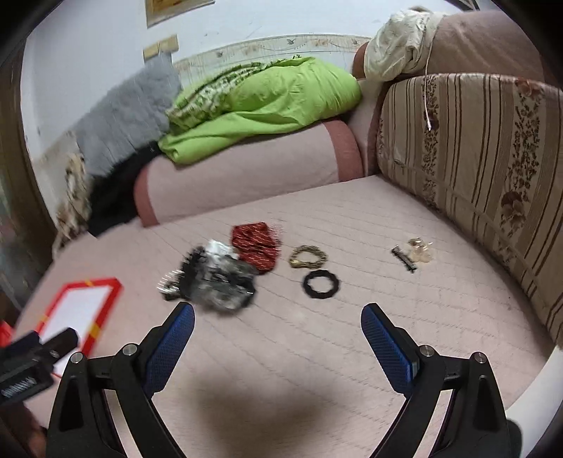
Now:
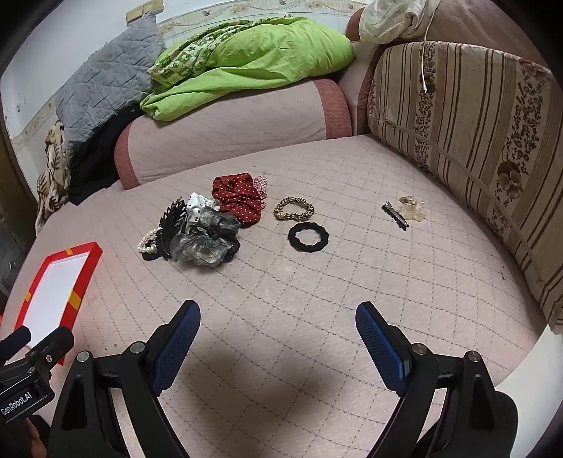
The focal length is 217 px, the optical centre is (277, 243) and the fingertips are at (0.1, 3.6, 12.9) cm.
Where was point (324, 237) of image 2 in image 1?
[336, 284]
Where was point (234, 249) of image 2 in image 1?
[251, 295]
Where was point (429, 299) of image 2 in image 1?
[433, 339]
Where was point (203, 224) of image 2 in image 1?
[222, 271]
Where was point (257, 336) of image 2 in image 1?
[270, 377]
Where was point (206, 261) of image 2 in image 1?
[225, 306]
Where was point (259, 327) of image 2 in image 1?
[272, 368]
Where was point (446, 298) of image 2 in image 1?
[450, 336]
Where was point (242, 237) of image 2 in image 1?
[259, 285]
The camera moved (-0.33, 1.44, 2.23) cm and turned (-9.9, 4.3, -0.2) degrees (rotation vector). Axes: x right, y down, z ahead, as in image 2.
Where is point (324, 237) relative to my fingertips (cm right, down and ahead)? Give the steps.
Same point in image 1: (336, 284)
Lens distortion: small
With the camera's turn undone = (336, 284) rotated by (9.9, -4.3, 0.2) degrees = (318, 246)
Shift in y = 246 - 237 = 9 px, too small to triangulate
Estimated depth ≈ 30.1 cm
Right of the camera = (x - centre x) * depth / focal length = (324 - 277) * 30.1 / 217 = 6.5 cm
Down from the camera = (y - centre y) * depth / focal length = (237 - 243) * 30.1 / 217 = -0.8 cm
Offset = (right, down, depth) - fingertips = (6.5, -0.8, 30.1) - (0.1, 3.6, 12.9) = (6.4, -4.4, 17.2) cm
Between the fingers? no
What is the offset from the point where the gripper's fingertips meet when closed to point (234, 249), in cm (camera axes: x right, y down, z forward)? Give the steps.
Same point in image 1: (251, 295)
Lens distortion: small
With the camera's turn undone = (251, 295) rotated by (9.9, -4.3, 0.2) degrees = (235, 257)
Shift in y = 257 - 249 = 8 px, too small to triangulate
Estimated depth ≈ 28.2 cm
Right of the camera = (x - centre x) * depth / focal length = (234 - 277) * 28.2 / 217 = -5.6 cm
Down from the camera = (y - centre y) * depth / focal length = (249 - 243) * 28.2 / 217 = 0.8 cm
Offset = (right, down, depth) - fingertips = (-5.6, 0.8, 28.2) - (0.1, 3.6, 12.9) = (-5.7, -2.8, 15.3) cm
Between the fingers? no
